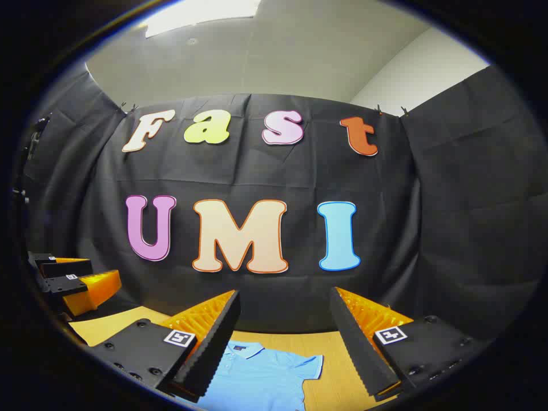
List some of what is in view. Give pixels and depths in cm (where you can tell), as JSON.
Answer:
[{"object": "shirt", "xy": [257, 377]}, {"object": "table", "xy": [331, 343], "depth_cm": 47.1}]

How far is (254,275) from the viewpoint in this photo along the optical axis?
24.33 inches

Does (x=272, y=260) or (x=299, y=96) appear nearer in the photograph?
(x=272, y=260)

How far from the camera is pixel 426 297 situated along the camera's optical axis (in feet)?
1.73

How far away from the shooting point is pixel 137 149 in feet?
2.15

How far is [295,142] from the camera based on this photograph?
31.14 inches

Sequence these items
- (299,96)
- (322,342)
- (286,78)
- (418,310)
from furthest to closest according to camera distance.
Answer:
1. (286,78)
2. (299,96)
3. (418,310)
4. (322,342)

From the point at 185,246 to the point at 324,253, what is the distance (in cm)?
53.3

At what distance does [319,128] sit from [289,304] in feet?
3.00

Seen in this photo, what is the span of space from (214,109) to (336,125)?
2.147 feet

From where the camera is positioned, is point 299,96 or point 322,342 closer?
point 322,342

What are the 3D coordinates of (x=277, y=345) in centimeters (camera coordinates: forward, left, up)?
(48.8, 0.1, -59.5)

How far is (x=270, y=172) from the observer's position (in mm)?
736

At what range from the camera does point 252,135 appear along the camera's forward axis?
2.592ft

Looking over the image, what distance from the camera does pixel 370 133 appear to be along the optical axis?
84.0cm

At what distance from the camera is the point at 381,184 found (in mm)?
732

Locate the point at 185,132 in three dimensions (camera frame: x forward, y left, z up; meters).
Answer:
(0.742, 0.436, 0.400)

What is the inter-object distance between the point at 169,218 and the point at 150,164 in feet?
1.02
